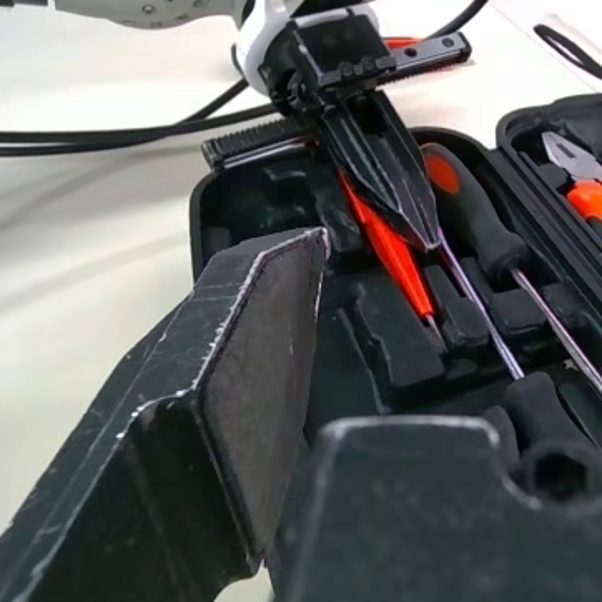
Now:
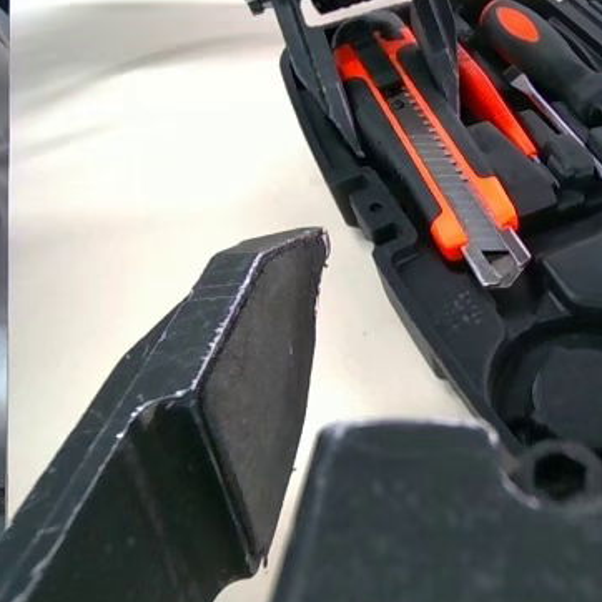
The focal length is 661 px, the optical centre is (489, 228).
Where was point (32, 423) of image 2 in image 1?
out of view
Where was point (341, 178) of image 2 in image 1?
hidden
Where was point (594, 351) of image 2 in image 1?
hidden
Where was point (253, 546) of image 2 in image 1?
on the gripper
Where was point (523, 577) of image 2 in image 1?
on the gripper
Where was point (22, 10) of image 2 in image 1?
out of view
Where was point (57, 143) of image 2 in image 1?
out of view
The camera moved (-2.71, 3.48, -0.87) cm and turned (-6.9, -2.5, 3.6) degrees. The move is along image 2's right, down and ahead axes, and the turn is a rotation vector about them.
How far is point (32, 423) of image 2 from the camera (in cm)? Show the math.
In image 1: out of view, so can't triangulate
Estimated depth: about 20.2 cm
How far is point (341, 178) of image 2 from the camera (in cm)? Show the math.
In image 1: hidden, so can't triangulate
Estimated depth: about 23.9 cm
